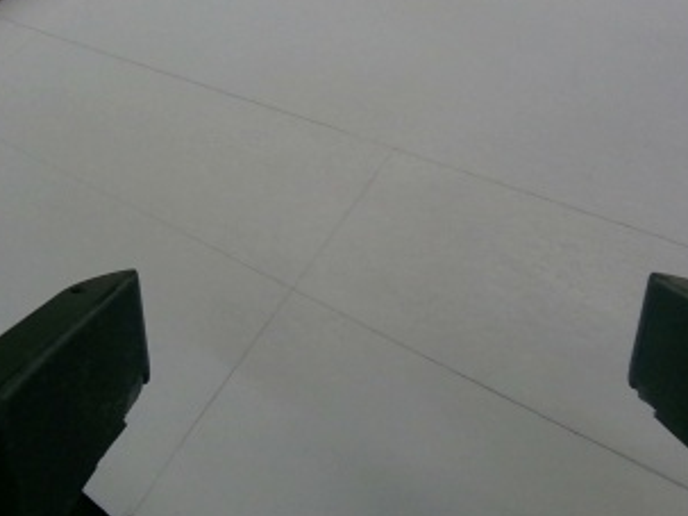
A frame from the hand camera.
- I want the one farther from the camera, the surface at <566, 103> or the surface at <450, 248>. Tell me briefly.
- The surface at <566, 103>, I'd say.
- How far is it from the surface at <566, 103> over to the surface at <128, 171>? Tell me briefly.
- About 23.8 centimeters apart.
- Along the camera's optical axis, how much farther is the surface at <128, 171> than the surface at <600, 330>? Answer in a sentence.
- Depth difference is 8.5 centimeters.
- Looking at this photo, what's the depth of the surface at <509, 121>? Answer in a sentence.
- I'd say 25.3 centimeters.
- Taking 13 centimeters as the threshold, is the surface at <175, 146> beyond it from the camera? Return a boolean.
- True
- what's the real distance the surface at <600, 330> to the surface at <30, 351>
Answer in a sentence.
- That's roughly 18.8 centimeters.
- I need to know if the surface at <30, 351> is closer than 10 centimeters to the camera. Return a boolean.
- True
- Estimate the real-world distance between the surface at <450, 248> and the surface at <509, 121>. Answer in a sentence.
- It's about 8.4 centimeters.
